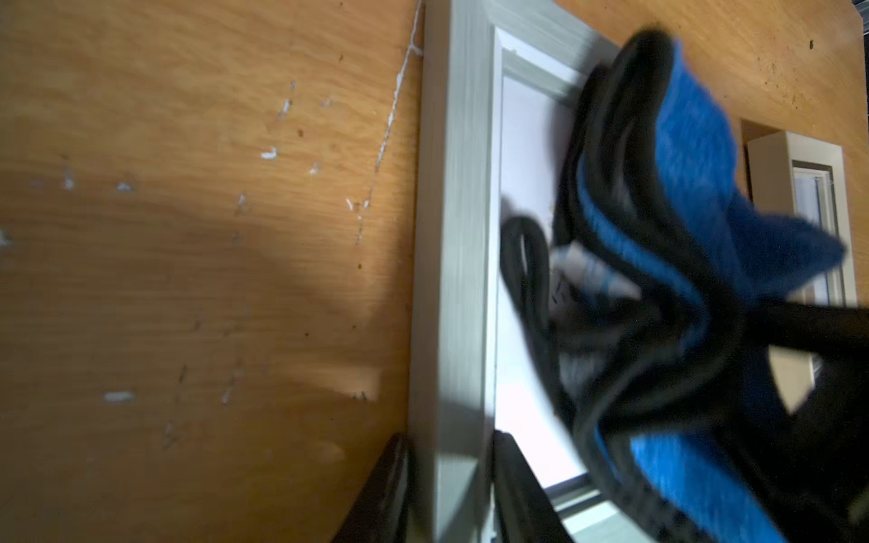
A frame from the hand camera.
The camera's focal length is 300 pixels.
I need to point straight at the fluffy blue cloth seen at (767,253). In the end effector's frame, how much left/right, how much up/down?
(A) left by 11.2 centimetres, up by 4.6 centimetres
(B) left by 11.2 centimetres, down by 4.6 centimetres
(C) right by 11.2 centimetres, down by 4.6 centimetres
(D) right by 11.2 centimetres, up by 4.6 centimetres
(D) right by 11.2 centimetres, up by 4.6 centimetres
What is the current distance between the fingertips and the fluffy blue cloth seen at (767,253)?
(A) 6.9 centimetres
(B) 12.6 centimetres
(B) 12.6 centimetres
